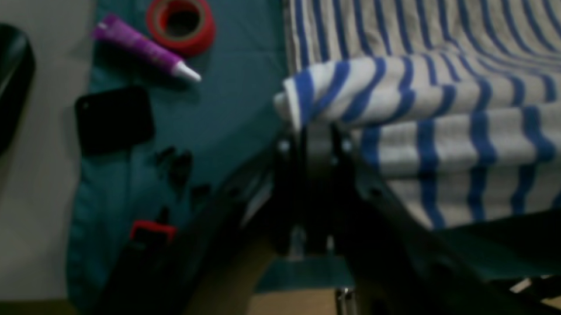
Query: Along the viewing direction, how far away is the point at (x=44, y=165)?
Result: Somewhere near 10 in.
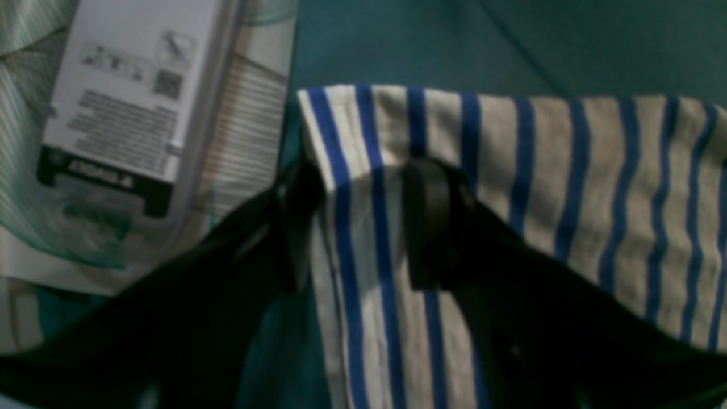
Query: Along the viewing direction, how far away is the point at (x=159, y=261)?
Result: Somewhere near 5 in.
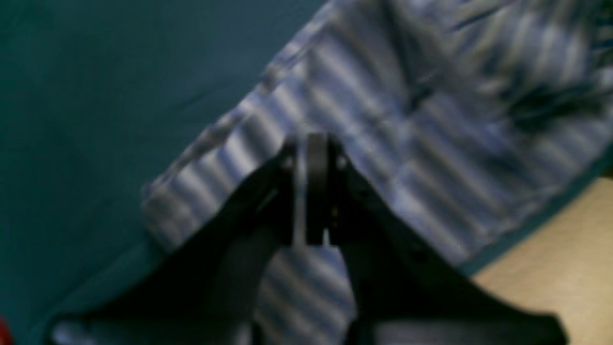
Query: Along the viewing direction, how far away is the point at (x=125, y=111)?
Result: Somewhere near 8 in.
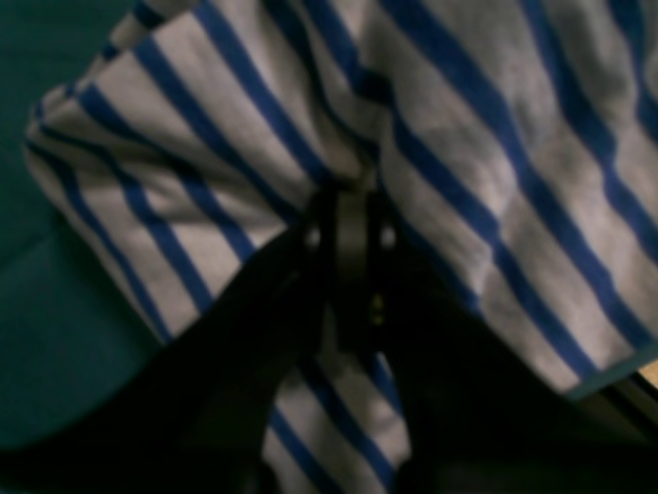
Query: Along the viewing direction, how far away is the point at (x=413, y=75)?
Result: Somewhere near 4 in.
